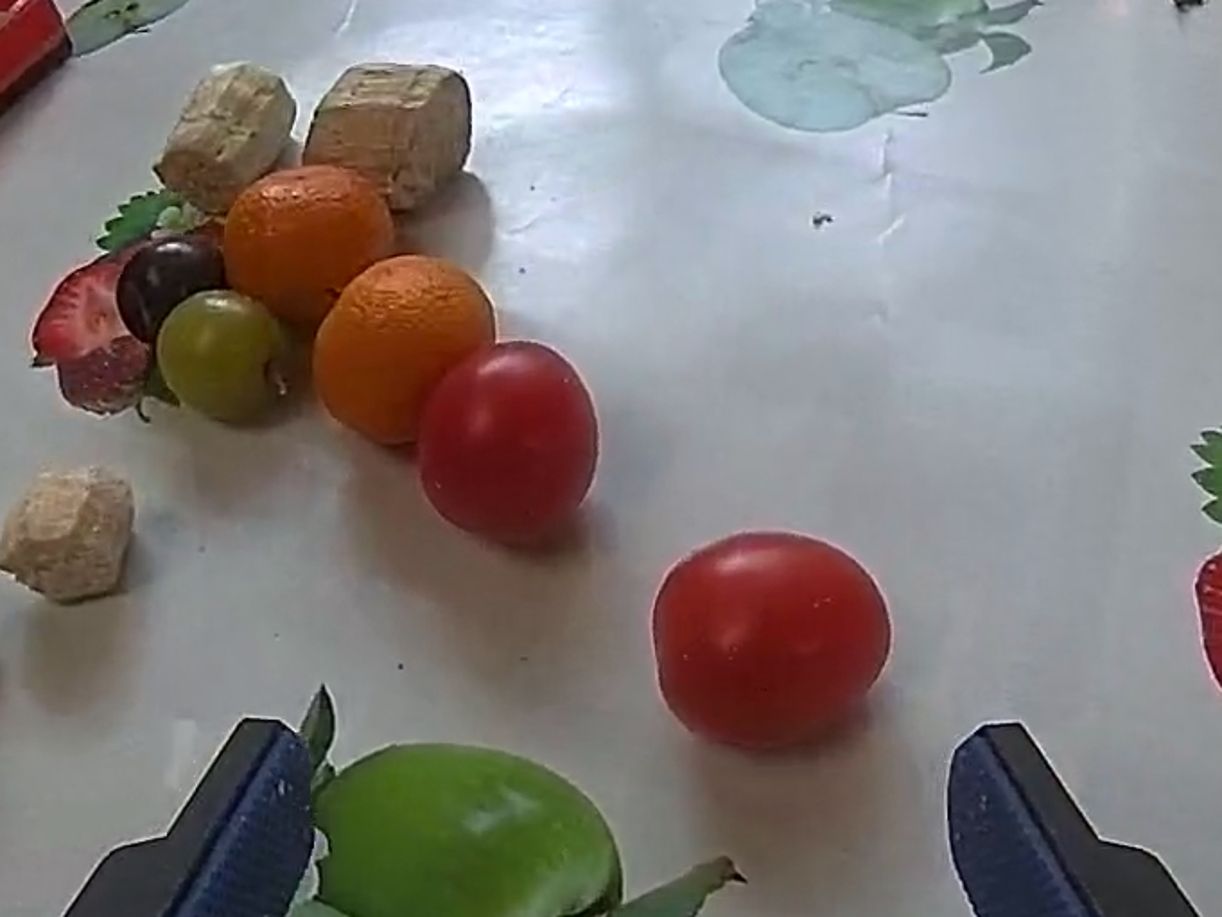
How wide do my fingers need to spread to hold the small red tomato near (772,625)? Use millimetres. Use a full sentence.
To fit around the small red tomato near (772,625), the fingers should spread 34 millimetres.

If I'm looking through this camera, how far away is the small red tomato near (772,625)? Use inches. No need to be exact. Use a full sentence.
The small red tomato near (772,625) lies at roughly 6 inches from the camera.

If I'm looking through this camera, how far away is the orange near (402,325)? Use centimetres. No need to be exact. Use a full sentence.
The distance from the camera to the orange near (402,325) is 19 centimetres.

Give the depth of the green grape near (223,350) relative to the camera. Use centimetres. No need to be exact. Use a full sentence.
The distance between the lens and the green grape near (223,350) is 21 centimetres.

